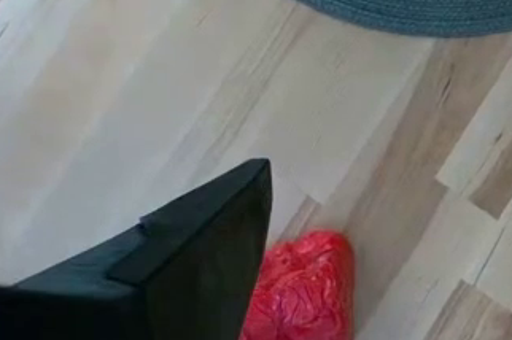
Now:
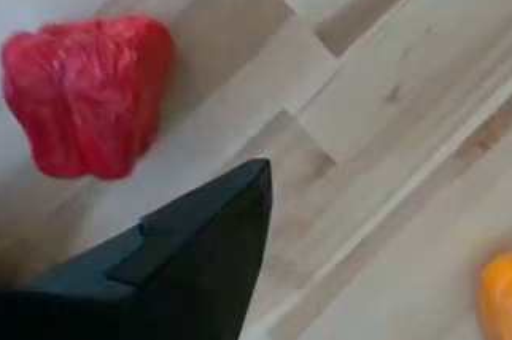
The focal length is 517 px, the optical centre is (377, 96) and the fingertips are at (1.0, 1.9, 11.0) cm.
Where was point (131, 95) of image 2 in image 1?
[339, 319]
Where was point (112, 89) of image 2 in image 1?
[323, 318]
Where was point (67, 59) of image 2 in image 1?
[282, 301]
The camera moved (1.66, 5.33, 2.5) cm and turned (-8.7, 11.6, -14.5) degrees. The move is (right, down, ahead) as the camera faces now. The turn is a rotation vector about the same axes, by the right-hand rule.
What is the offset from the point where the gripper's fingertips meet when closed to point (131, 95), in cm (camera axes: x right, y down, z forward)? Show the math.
Match in image 1: (339, 319)
Lens distortion: small
Corrected for the turn = (339, 319) rotated by (8.7, -11.6, 14.5) degrees = (191, 210)
Parallax in y = 210 - 95 = 115 px
Pixels from centre = 210 - 96 = 114 px
Depth = (focal length * move down - pixels from centre * move ahead) / parallax = (517 * 5.33 - 114 * 2.5) / 115 = (2755.61 - 285) / 115 = 2470.61 / 115 = 21.5 cm
Right of the camera = (x - centre x) * depth / focal length = (131 - 377) * 21.5 / 517 = -10.2 cm
Down from the camera = (y - centre y) * depth / focal length = (95 - 96) * 21.5 / 517 = 0.0 cm
From the fingertips = (right, down, depth) - fingertips = (-10.2, 0.0, 21.5) - (1.0, 1.9, 11.0) = (-11.2, -1.9, 10.5) cm
Between the fingers? no
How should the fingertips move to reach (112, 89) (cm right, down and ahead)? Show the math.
Match in image 1: (323, 318)
Lens distortion: small
Corrected for the turn = (323, 318) rotated by (8.7, -11.6, 14.5) degrees = (175, 206)
Parallax in y = 206 - 89 = 117 px
Pixels from centre = 206 - 96 = 110 px
Depth = (focal length * move down - pixels from centre * move ahead) / parallax = (517 * 5.33 - 110 * 2.5) / 117 = (2755.61 - 275) / 117 = 2480.61 / 117 = 21.2 cm
Right of the camera = (x - centre x) * depth / focal length = (112 - 377) * 21.2 / 517 = -10.9 cm
Down from the camera = (y - centre y) * depth / focal length = (89 - 96) * 21.2 / 517 = -0.3 cm
From the fingertips = (right, down, depth) - fingertips = (-10.9, -0.3, 21.2) - (1.0, 1.9, 11.0) = (-11.9, -2.2, 10.2) cm
Between the fingers? no
